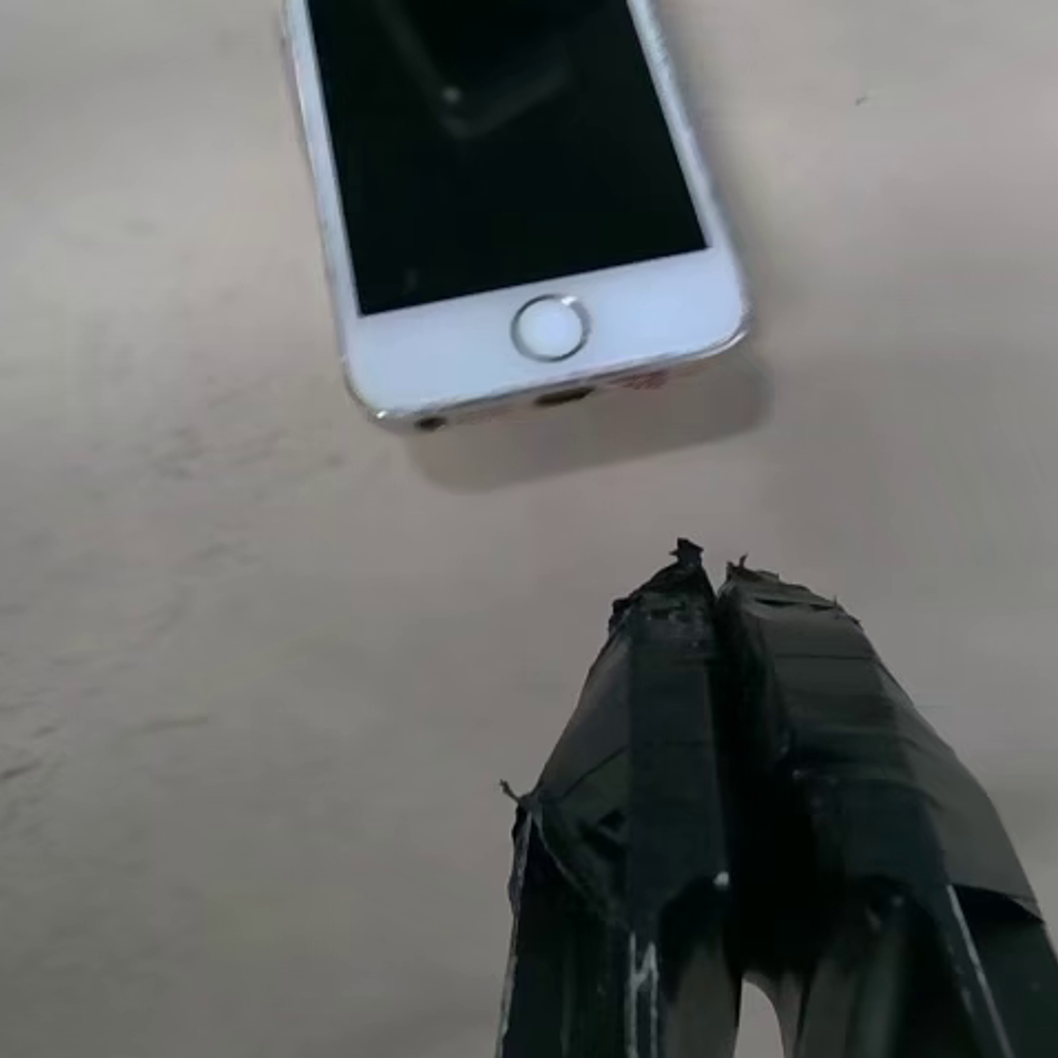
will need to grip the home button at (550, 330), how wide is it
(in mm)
I'd estimate 11 millimetres.
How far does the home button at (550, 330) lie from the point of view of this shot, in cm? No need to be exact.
It's 12 centimetres away.
